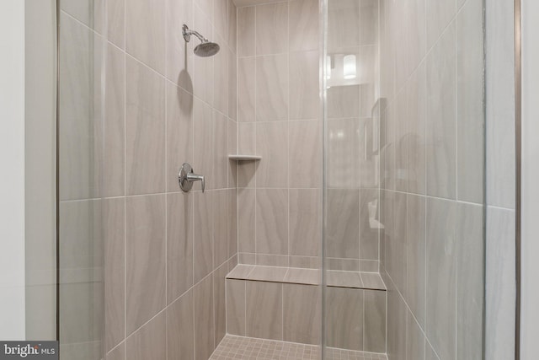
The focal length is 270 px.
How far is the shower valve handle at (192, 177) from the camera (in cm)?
128.5
